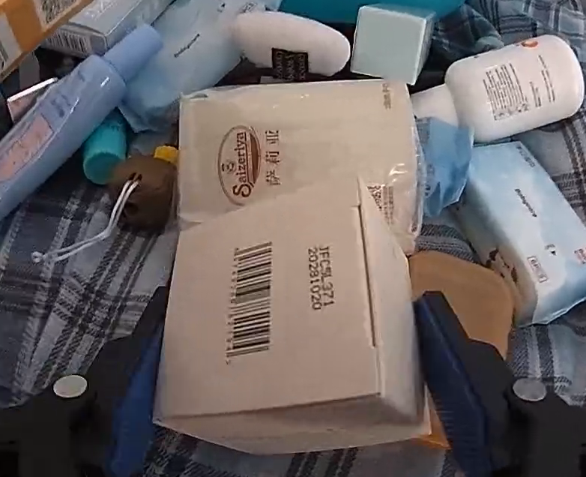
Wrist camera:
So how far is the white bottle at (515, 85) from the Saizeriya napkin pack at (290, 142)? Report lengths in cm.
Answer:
10.2 cm
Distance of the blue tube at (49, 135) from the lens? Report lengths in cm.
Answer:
15.2 cm
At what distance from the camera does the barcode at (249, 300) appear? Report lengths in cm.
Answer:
9.5 cm
